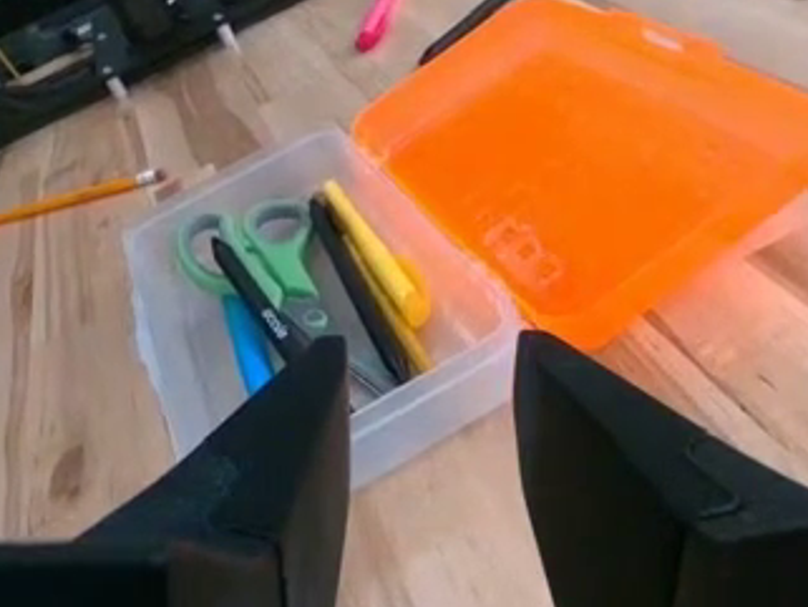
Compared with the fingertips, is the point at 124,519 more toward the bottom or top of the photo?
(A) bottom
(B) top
A
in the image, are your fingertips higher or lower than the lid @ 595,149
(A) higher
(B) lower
B
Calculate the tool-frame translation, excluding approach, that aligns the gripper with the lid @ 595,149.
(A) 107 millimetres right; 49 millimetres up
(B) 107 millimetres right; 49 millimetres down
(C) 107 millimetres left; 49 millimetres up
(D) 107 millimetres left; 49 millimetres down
B
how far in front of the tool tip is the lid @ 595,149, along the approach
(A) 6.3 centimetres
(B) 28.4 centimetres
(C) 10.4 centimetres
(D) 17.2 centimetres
B
